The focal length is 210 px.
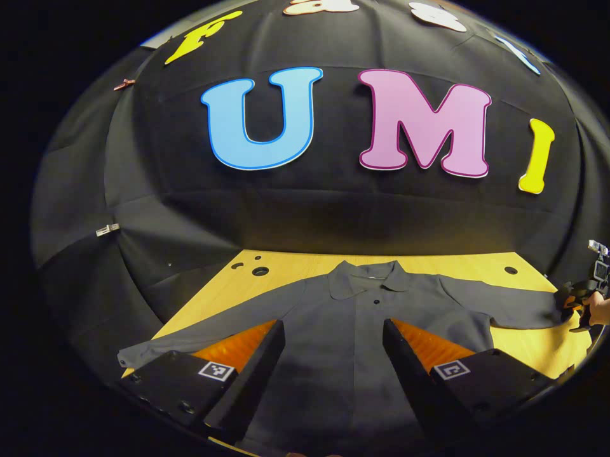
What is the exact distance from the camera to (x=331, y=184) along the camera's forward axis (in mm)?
520

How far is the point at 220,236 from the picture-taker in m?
0.719

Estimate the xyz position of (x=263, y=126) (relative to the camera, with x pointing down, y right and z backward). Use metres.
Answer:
(-0.300, -0.117, -0.463)

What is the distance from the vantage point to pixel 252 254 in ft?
2.381

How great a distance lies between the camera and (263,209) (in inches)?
24.28

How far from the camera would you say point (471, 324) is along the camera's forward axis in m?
0.265

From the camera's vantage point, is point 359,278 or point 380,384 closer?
point 380,384

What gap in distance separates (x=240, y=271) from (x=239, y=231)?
15.9 cm

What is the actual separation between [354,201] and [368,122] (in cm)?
24.2

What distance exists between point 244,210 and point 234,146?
231mm

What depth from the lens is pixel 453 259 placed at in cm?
53.1

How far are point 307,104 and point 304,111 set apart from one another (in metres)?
0.023

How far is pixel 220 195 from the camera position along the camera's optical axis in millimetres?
611

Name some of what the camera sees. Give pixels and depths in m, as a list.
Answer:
- dark grey collared shirt (365, 317): 0.374 m
- wooden table (301, 264): 0.628 m

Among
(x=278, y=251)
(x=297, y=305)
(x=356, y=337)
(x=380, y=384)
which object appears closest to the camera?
(x=380, y=384)

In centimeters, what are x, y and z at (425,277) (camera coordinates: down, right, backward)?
(15.3, 32.5, -46.9)

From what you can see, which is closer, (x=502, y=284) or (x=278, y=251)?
(x=502, y=284)

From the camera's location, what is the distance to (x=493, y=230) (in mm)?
468
